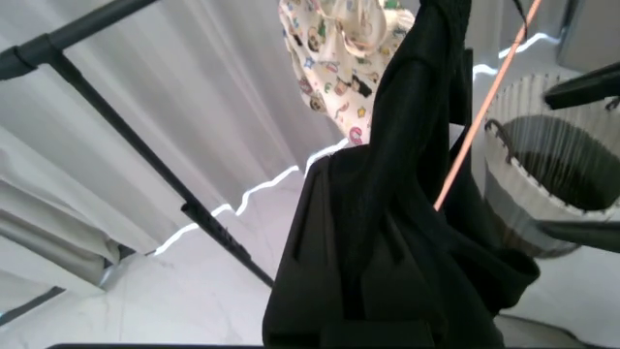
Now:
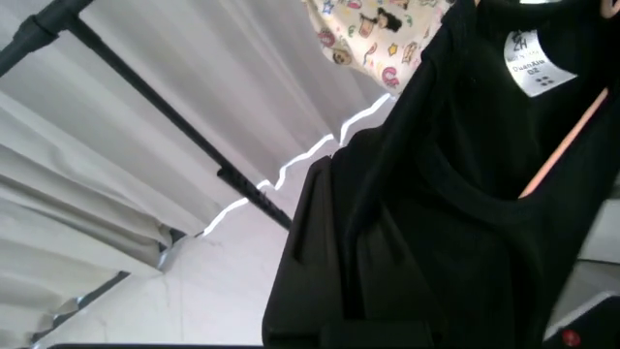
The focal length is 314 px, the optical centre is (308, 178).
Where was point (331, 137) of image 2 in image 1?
[297, 168]
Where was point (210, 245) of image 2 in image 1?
[161, 266]
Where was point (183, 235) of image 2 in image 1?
[132, 252]
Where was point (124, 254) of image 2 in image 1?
[62, 269]
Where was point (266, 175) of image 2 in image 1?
[228, 200]
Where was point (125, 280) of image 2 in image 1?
[58, 297]
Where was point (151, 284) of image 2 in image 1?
[89, 303]
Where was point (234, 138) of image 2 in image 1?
[200, 159]
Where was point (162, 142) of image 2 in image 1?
[123, 157]
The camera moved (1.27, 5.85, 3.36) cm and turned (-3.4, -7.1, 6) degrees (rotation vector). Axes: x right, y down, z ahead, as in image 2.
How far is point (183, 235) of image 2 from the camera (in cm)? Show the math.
In image 1: (132, 252)
Lens distortion: small
Corrected for the turn = (132, 252) rotated by (3.4, 7.1, -6) degrees = (189, 244)
Disparity in y = 244 - 235 = 9 px, too small to triangulate
Depth by eye ~ 177.8 cm
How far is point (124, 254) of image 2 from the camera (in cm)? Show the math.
In image 1: (62, 269)
Lens distortion: small
Corrected for the turn = (62, 269) rotated by (3.4, 7.1, -6) degrees = (131, 264)
Disparity in y = 264 - 254 = 10 px
Pixels from centre = 264 - 178 = 86 px
Depth = (focal length * move down - pixels from centre * move ahead) / disparity = (314 * 5.85 - 86 * 3.36) / 10 = (1836.9 - 288.96) / 10 = 1547.94 / 10 = 154.8 cm
